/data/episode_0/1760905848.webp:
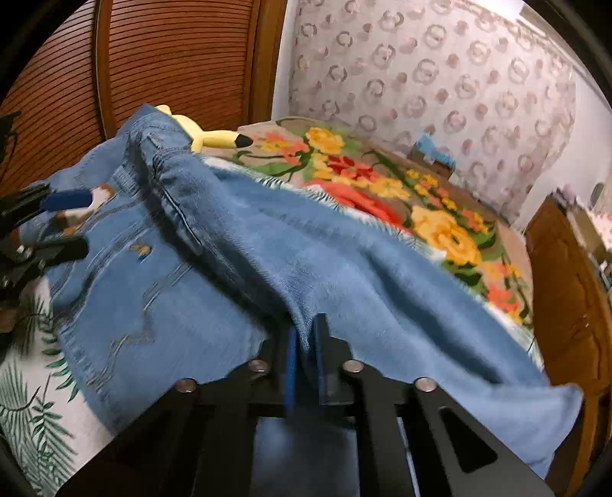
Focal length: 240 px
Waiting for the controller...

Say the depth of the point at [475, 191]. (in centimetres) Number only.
144.0
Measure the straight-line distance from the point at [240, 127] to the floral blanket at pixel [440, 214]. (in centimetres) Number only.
99.2
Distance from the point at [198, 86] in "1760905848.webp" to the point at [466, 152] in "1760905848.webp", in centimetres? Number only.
174.1
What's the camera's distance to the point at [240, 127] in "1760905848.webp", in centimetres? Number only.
101.8
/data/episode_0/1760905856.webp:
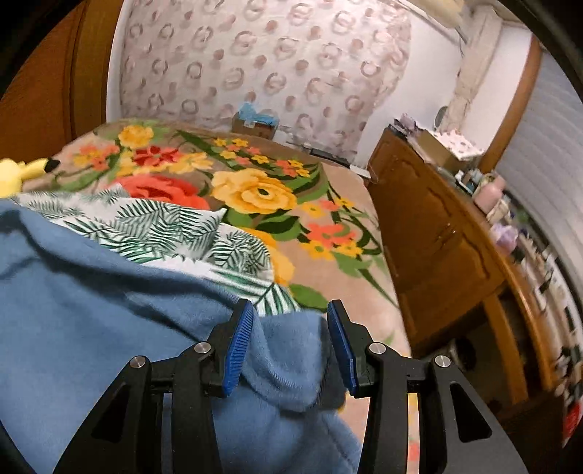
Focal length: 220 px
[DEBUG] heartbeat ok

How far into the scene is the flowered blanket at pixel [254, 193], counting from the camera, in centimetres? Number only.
75.9
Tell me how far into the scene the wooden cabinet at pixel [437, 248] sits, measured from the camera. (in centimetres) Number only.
102.0
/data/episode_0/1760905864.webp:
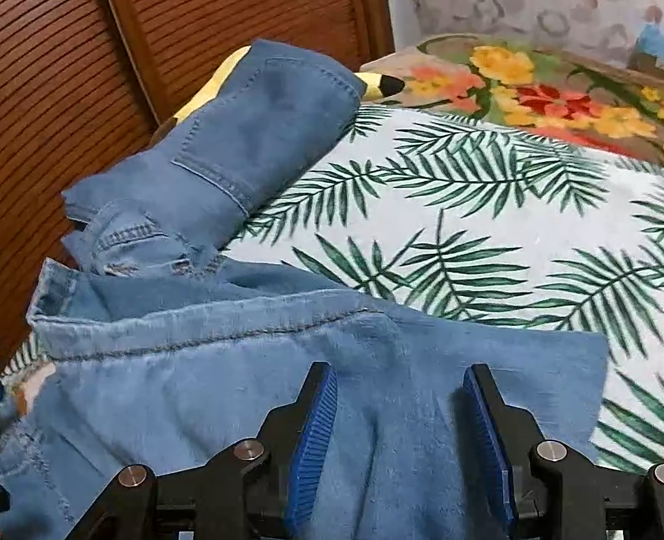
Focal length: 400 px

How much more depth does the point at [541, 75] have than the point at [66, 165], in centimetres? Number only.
39.3
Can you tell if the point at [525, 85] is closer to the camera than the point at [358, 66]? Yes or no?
Yes.
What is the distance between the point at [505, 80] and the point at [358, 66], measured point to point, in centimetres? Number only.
42.6
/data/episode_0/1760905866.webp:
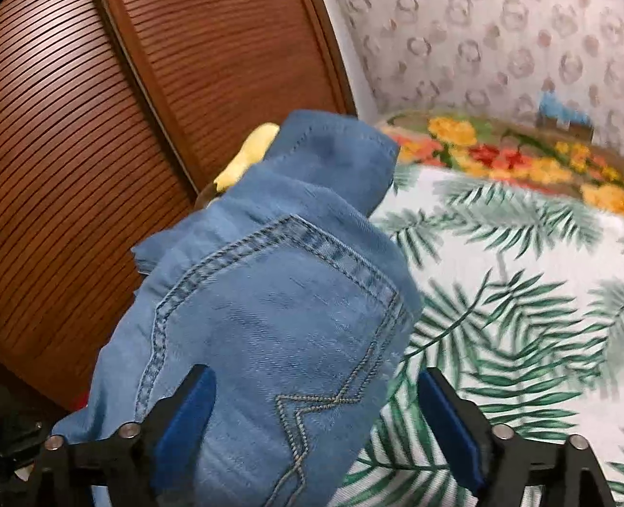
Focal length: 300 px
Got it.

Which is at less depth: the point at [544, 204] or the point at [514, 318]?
point at [514, 318]
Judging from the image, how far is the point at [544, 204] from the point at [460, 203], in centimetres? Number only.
10.1
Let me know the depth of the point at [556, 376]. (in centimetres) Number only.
13.8
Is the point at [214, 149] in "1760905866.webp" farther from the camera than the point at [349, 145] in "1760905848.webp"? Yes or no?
No.
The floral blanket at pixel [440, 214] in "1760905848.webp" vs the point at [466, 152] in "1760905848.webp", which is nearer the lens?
floral blanket at pixel [440, 214] in "1760905848.webp"
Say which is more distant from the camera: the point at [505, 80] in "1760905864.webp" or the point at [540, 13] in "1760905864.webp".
point at [540, 13] in "1760905864.webp"
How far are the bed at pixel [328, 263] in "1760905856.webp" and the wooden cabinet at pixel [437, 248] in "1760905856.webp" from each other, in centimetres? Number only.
77.3
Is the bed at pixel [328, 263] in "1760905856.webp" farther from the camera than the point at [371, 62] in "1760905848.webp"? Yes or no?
No.
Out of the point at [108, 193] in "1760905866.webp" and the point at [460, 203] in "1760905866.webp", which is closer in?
point at [460, 203] in "1760905866.webp"
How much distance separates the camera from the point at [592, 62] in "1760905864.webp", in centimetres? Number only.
101.4
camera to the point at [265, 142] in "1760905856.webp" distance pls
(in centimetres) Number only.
114.4
